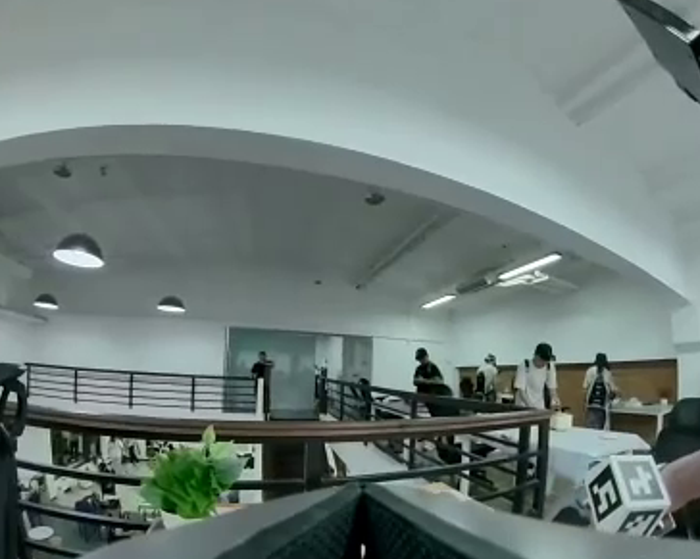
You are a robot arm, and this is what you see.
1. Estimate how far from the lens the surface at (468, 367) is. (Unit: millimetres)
5452
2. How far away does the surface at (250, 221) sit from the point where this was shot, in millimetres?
4108
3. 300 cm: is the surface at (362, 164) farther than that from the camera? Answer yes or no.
no
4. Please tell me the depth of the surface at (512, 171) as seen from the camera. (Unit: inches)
64.4
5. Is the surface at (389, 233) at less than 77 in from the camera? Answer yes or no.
no
